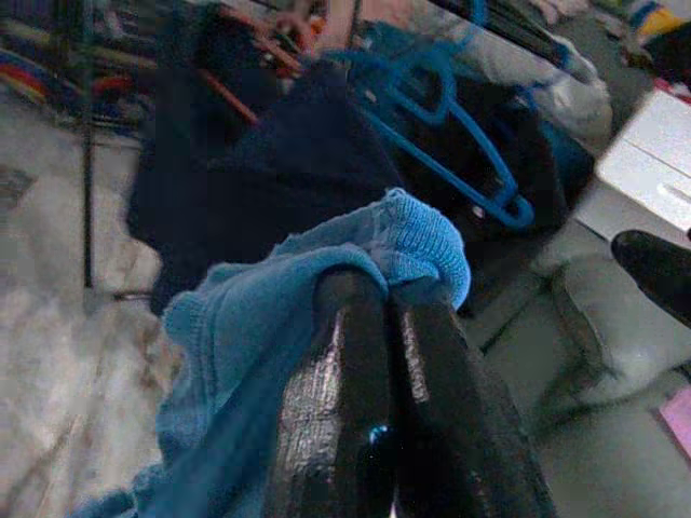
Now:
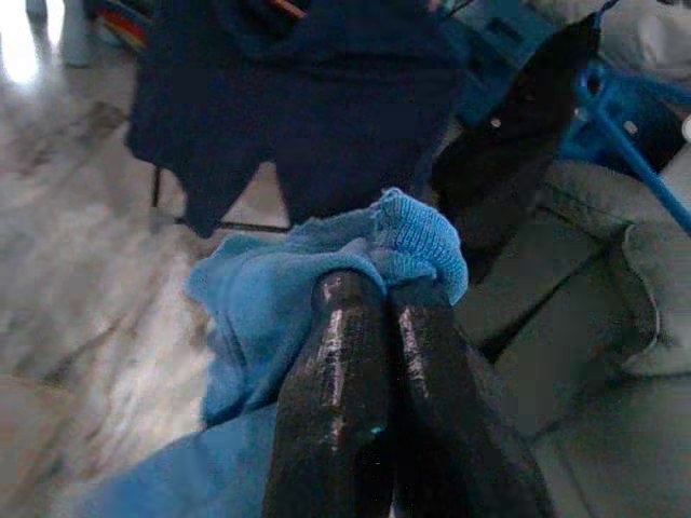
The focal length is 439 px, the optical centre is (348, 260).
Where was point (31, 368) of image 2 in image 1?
out of view
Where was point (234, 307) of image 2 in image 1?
moved
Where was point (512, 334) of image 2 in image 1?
hidden
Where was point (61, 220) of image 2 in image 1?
out of view
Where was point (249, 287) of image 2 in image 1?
moved
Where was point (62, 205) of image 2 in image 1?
out of view
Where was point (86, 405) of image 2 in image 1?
out of view
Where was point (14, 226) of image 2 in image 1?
out of view
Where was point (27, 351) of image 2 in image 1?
out of view
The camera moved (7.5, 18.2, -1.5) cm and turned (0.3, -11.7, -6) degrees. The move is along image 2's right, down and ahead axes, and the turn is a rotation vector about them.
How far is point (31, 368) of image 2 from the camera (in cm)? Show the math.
Match in image 1: out of view, so can't triangulate
Depth by eye ≈ 72.8 cm
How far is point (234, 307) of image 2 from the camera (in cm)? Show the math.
Match in image 1: it moved, so can't triangulate
Depth by eye ≈ 12.1 cm
